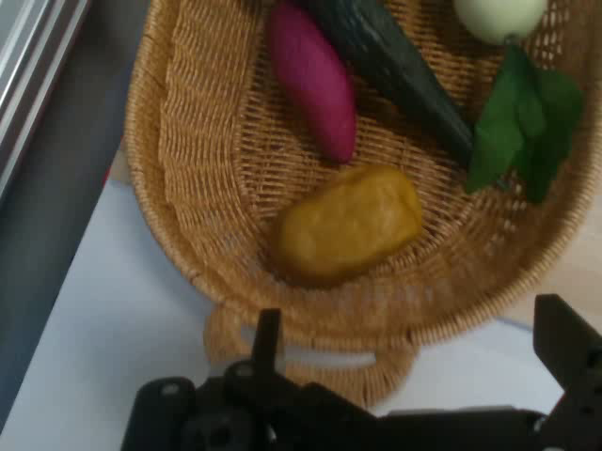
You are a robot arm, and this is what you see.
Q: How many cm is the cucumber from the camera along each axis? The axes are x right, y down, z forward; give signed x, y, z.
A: (3.4, -11.0, 32.2)
